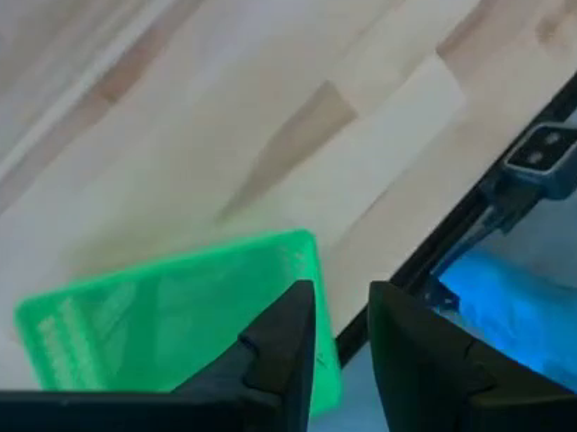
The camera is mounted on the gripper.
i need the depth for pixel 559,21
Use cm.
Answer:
About 32.9 centimetres
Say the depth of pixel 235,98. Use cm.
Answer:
About 28.3 centimetres
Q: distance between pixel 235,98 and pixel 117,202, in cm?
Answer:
About 9.5 centimetres
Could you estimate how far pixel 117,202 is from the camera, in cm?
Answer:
About 27.7 centimetres
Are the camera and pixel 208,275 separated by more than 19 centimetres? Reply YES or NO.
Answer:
YES
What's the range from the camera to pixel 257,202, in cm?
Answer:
About 29.8 centimetres
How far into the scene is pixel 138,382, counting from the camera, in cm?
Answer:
About 29.6 centimetres
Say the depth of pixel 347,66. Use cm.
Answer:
About 29.6 centimetres
